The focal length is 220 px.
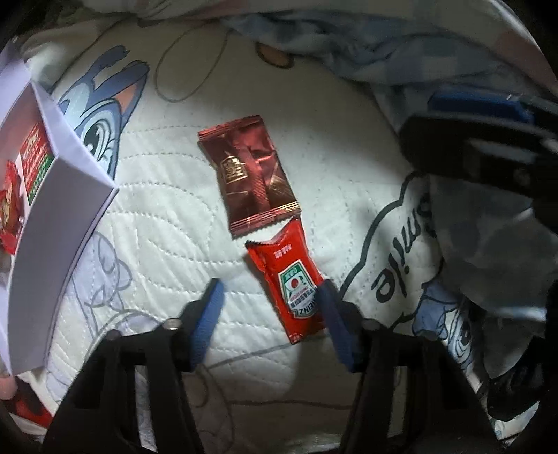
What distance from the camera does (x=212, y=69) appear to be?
0.127m

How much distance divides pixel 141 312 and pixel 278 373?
9.3 cm

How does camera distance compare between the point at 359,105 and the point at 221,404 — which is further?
the point at 359,105

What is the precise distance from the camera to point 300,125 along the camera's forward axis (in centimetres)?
13.5

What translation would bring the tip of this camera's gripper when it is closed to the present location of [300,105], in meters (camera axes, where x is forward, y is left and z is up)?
(0.008, -0.019, 0.123)

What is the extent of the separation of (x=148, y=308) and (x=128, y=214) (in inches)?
2.25

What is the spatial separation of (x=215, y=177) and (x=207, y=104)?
2.16 inches

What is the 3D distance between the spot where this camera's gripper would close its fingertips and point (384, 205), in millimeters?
92

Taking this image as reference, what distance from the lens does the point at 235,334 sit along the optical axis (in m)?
0.112

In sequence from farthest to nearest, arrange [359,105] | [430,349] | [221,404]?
[359,105], [221,404], [430,349]

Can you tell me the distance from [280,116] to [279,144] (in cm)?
2.4

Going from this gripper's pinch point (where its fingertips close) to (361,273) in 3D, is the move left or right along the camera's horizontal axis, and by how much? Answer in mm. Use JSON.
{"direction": "right", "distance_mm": 56}

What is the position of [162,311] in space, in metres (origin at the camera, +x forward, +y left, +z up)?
(0.106, 0.065, -0.049)

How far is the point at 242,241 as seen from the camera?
120 mm

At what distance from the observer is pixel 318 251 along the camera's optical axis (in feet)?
0.407

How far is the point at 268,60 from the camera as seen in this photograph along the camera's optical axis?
0.138 metres

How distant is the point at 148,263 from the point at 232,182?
0.069m

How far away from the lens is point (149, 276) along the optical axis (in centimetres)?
10.7

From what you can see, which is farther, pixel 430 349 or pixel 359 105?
pixel 359 105

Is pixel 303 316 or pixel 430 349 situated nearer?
pixel 430 349

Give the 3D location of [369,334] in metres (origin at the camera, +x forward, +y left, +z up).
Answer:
(0.069, -0.036, -0.041)

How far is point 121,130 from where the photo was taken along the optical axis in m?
0.112

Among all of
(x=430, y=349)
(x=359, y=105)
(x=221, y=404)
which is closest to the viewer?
(x=430, y=349)

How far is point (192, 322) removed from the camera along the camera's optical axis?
0.262 ft

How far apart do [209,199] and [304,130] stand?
0.079 meters

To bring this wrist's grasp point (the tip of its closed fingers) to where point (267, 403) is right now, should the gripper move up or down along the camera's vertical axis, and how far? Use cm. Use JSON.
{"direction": "down", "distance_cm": 8.3}

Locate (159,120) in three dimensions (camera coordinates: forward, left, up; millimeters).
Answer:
(115, 77, 71)
